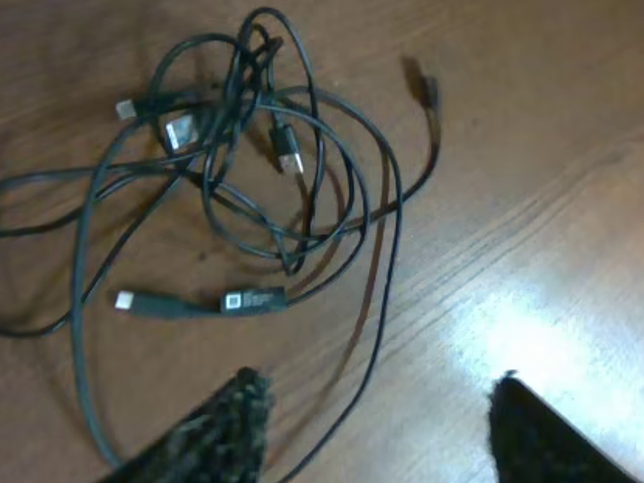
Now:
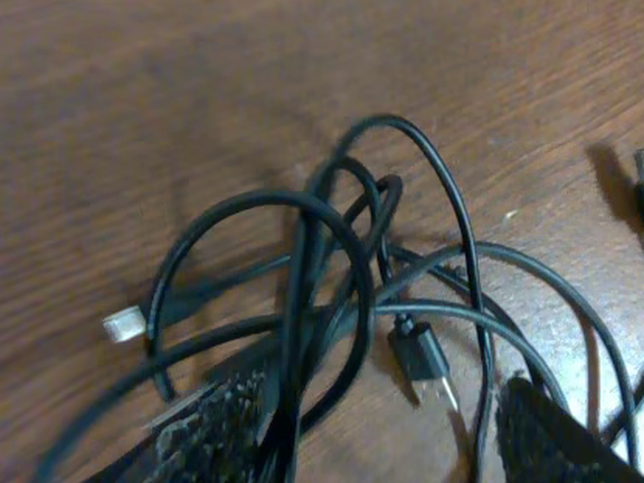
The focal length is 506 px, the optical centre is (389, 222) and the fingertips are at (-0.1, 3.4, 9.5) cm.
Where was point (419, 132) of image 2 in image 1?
[289, 22]
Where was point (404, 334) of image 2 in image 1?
[277, 128]
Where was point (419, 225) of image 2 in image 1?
[278, 78]
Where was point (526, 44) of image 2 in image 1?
out of view
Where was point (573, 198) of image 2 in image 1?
[377, 78]
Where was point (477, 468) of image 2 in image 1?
[312, 210]
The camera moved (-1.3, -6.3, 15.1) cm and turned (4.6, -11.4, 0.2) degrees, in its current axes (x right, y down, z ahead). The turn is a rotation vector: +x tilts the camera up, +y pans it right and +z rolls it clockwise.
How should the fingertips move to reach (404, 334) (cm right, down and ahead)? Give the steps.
Match in image 1: (277, 128)
Lens distortion: small
With the camera's turn undone = (277, 128) rotated by (-4.6, 11.4, -0.2) degrees = (380, 172)
Disparity in y = 172 - 334 = -162 px
Pixels from centre = 172 - 222 = -50 px
Depth = (focal length * move down - pixels from centre * move ahead) / disparity = (506 * (-6.3) - (-50) * 15.1) / (-162) = (-3187.8 - (-755)) / (-162) = -2432.8 / (-162) = 15.0 cm
Right of the camera = (x - centre x) * depth / focal length = (404 - 389) * 15.0 / 506 = 0.4 cm
Down from the camera = (y - centre y) * depth / focal length = (334 - 222) * 15.0 / 506 = 3.3 cm
Offset = (right, down, depth) - fingertips = (0.4, 3.3, 15.0) - (-0.1, 3.4, 9.5) = (0.5, -0.1, 5.5) cm
Between the fingers? no
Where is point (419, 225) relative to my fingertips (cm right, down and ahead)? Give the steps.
Match in image 1: (278, 78)
Lens distortion: small
With the camera's turn undone = (278, 78) rotated by (-4.6, 11.4, -0.2) degrees = (381, 124)
Disparity in y = 124 - 225 = -101 px
Pixels from centre = 124 - 222 = -98 px
Depth = (focal length * move down - pixels from centre * move ahead) / disparity = (506 * (-6.3) - (-98) * 15.1) / (-101) = (-3187.8 - (-1479.8)) / (-101) = -1708 / (-101) = 16.9 cm
Right of the camera = (x - centre x) * depth / focal length = (419 - 389) * 16.9 / 506 = 1.0 cm
Down from the camera = (y - centre y) * depth / focal length = (225 - 222) * 16.9 / 506 = 0.1 cm
Offset = (right, down, depth) - fingertips = (1.0, 0.1, 16.9) - (-0.1, 3.4, 9.5) = (1.1, -3.3, 7.4) cm
Between the fingers? no
